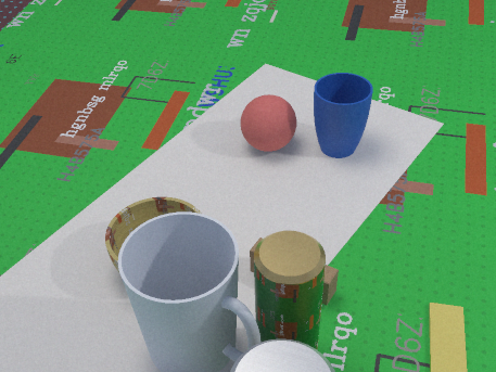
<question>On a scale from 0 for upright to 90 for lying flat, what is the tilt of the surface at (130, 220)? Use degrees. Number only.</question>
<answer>7</answer>
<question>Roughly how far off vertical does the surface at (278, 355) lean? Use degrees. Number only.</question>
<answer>90</answer>
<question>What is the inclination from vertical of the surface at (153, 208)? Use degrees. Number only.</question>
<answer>5</answer>
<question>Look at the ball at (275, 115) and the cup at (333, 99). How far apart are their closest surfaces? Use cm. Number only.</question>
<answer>2</answer>
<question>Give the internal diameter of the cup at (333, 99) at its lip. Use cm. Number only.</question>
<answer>6</answer>
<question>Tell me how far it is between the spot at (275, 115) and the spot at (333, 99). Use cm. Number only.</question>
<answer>8</answer>
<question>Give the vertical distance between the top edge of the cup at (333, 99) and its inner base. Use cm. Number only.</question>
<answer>8</answer>
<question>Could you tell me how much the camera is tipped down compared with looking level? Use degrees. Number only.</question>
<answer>42</answer>
